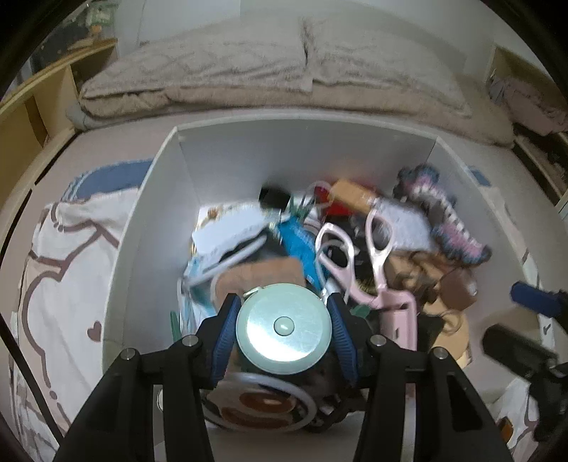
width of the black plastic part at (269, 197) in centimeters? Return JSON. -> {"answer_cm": 3.7}
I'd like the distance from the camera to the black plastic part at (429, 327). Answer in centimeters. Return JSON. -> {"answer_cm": 12.0}
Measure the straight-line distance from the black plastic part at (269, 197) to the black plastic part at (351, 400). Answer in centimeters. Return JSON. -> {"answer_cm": 21.6}
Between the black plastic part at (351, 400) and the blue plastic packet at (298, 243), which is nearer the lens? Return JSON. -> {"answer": "black plastic part"}
